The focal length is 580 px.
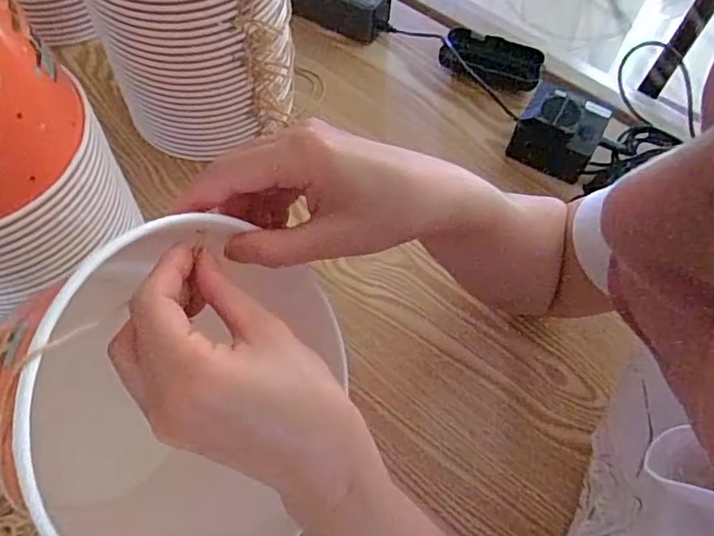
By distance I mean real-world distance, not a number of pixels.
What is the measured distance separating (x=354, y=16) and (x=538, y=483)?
1.670ft

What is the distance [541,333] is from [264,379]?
33.5cm

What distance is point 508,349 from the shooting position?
0.491 metres

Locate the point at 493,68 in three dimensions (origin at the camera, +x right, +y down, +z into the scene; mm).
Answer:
(146, -213, 619)

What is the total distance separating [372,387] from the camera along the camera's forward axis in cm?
46.5

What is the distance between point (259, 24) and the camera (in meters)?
0.459

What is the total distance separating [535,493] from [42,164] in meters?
0.411

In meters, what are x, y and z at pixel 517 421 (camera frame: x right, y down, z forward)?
(0.129, 0.123, 0.463)

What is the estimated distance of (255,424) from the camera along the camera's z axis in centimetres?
22.1

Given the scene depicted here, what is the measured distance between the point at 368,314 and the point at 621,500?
0.230 metres

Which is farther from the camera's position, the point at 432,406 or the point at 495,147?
the point at 495,147

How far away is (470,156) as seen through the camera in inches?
23.22

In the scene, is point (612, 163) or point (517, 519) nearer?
point (517, 519)

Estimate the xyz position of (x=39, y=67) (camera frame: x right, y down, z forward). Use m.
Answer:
(-0.187, -0.118, 0.341)

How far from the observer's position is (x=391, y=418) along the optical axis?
453 millimetres

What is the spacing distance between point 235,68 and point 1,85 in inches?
8.33

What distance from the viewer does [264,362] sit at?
0.232 meters

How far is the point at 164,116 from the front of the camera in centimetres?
53.5

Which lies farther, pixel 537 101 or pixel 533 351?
pixel 537 101

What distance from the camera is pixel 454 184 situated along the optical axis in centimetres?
30.8

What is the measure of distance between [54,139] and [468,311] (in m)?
0.341

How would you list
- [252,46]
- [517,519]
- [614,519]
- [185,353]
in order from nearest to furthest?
1. [185,353]
2. [614,519]
3. [517,519]
4. [252,46]

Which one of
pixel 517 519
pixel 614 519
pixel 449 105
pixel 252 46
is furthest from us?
pixel 449 105
